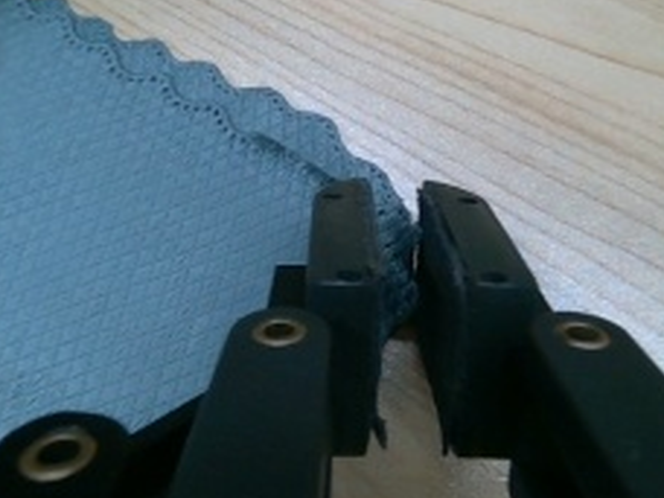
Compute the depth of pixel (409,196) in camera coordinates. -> approx. 113 mm
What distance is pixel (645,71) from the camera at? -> approx. 127 mm
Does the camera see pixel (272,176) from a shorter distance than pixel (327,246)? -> no
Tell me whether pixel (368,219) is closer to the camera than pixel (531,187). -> yes
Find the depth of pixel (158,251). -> approx. 99 mm
